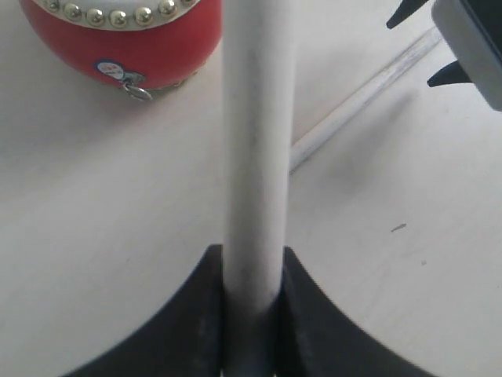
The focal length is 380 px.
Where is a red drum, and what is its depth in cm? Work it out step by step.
Position in the image: (136, 45)
Opposite edges: (52, 49), (213, 49)
Span in the image = 213 - 52 = 161 px
Real span ≈ 10.6 cm
Depth = focal length · real span / span in the image = 380 · 10.6 / 161 = 25.0 cm
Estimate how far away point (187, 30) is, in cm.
23.8
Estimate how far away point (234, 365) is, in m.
0.092
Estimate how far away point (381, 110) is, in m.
0.330
